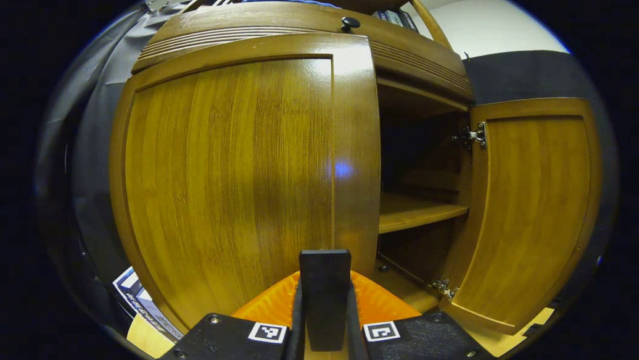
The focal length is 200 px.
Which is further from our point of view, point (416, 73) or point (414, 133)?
point (414, 133)

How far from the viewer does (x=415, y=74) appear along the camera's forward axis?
0.21 metres

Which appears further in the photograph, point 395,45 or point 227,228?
point 395,45

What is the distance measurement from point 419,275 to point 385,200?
0.866 ft

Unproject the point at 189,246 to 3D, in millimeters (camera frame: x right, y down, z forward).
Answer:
(-114, 65, 136)

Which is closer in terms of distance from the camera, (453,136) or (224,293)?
(224,293)

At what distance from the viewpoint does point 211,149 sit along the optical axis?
0.13 meters

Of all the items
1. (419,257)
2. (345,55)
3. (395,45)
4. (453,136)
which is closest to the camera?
(345,55)

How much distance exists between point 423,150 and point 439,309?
0.46 metres

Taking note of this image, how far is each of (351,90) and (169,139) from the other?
150 millimetres

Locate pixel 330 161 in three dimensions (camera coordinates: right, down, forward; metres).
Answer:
(0.008, -0.015, 0.137)

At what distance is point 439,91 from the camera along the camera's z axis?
9.50 inches

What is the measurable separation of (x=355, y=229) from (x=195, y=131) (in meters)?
0.15

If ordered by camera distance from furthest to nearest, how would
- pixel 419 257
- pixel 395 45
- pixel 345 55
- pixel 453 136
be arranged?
pixel 419 257
pixel 453 136
pixel 395 45
pixel 345 55

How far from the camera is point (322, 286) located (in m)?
0.11

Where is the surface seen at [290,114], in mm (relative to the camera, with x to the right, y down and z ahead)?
(-21, -53, 134)

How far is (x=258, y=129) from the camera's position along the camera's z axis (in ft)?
0.44

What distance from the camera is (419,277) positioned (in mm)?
421

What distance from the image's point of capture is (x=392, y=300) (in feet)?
0.28

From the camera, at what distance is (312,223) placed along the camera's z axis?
142mm

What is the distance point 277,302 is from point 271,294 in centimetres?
1.1

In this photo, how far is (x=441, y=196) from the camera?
0.37m

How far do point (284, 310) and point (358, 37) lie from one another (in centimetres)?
22.8
